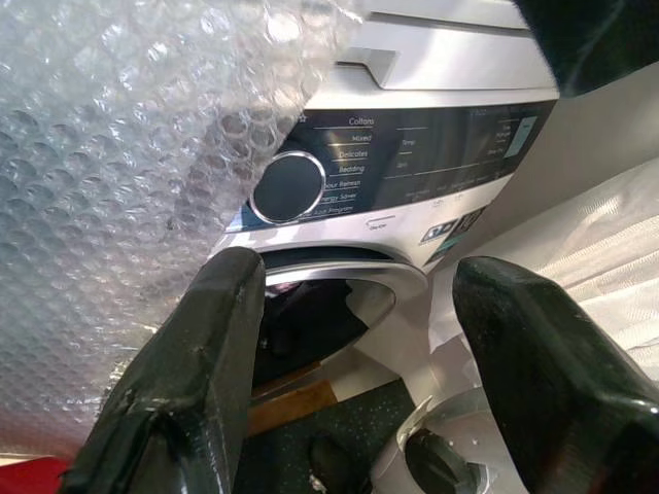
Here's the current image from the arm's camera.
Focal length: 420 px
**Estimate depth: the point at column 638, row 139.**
~0.414m

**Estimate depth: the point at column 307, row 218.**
~0.302m

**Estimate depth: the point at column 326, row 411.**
~0.934m

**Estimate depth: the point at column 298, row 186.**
~0.255m

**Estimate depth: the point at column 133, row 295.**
~0.163m

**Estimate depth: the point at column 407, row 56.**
~0.228m

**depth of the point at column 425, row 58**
~0.235m

